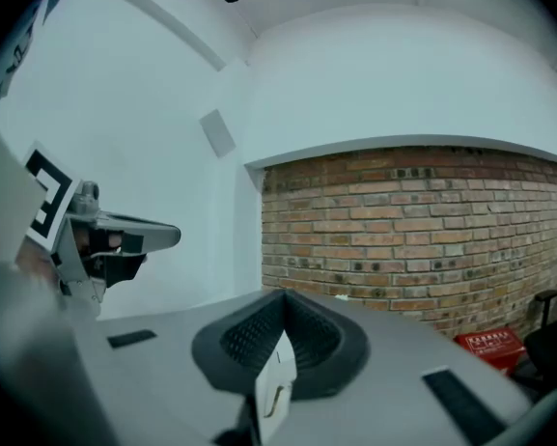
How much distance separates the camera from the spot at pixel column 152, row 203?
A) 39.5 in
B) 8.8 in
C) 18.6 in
C)
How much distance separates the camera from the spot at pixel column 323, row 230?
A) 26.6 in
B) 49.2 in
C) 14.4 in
A)
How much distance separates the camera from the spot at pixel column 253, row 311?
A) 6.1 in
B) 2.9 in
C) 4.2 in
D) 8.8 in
B)
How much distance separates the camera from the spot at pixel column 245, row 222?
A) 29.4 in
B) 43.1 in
A)
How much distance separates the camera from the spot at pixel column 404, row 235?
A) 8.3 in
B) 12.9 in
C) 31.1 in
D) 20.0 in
D)
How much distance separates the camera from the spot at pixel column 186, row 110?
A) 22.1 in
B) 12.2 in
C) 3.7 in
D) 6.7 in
A)
